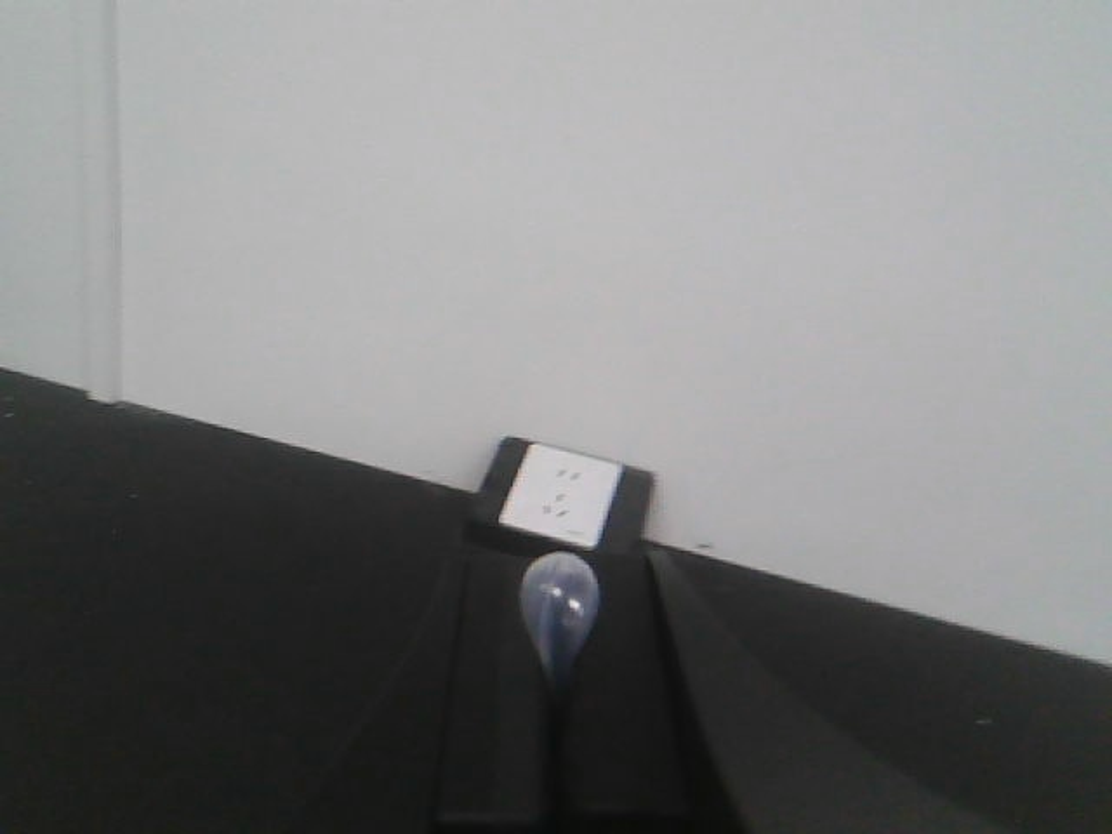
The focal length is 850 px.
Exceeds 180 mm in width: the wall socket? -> No.
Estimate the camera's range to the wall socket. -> Depth: 759 mm.
